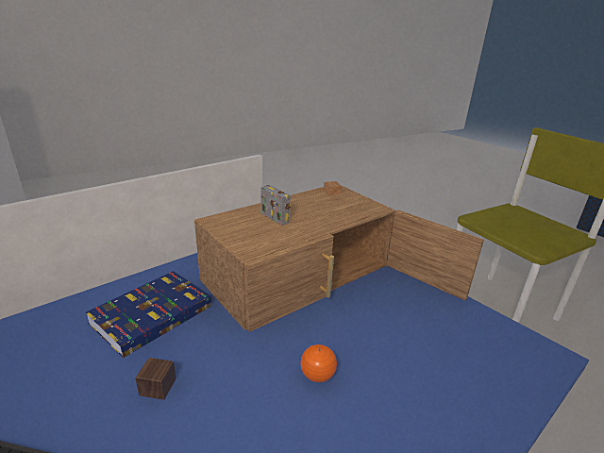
which is deeper the block at (156,378) or pixel (465,372) Pixel (465,372)
Find the depth of the book at (147,312). 35 in
From where this photo was taken, how far away is the box at (276,204)? 38 in
How far away from the viewer does pixel (307,444) sit? 26 in
Give me the depth of pixel (43,219). 47 in
depth from camera for pixel (159,220) 57 in
Distance between the book at (147,312) and the block at (156,378) please 9 in
How far apart, point to point, are the box at (276,204) and pixel (43,219)? 29 in
